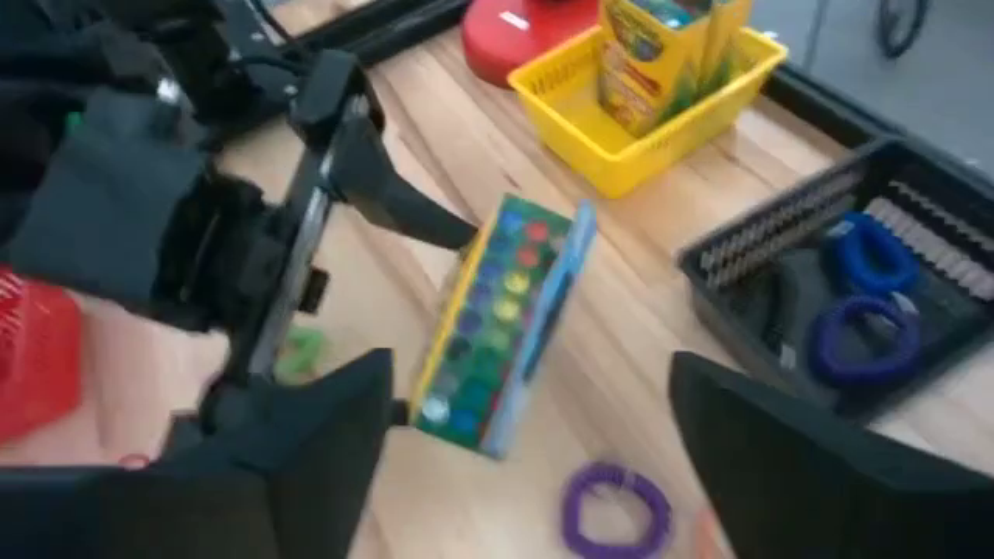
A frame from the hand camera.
Your fingertips get to the yellow basket seen at <615, 157> if you move the hand 6.2 cm to the right, 2.0 cm up and 21.1 cm forward.
Distance from the claw tips to the black basket seen at <906, 184> is estimated at 29.7 cm.
To reach the red basket seen at <39, 311>, the hand has to go left.
